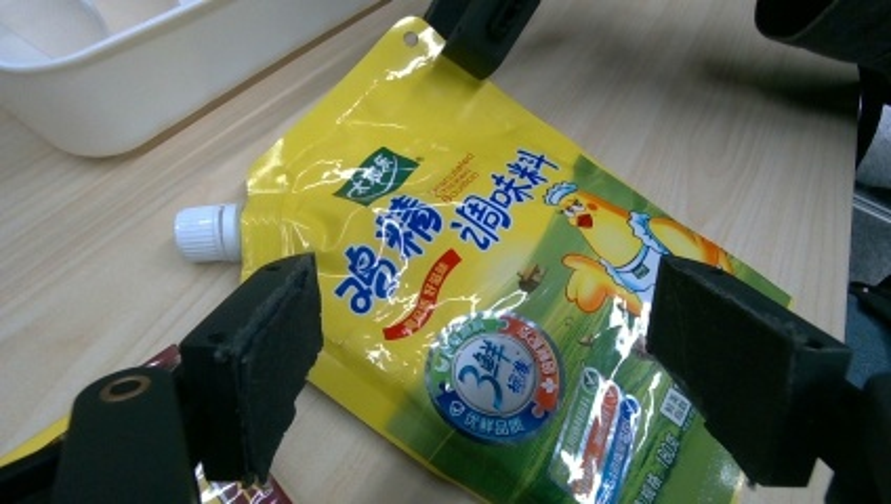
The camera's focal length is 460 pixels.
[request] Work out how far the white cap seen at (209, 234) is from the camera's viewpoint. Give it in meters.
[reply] The depth is 0.157 m.
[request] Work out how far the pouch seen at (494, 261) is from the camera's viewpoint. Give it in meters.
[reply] The depth is 0.162 m.
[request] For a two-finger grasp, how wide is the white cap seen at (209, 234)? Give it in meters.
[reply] Probably around 0.021 m.
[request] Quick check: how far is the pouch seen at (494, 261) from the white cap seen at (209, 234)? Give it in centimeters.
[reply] Estimated: 10.0 cm.
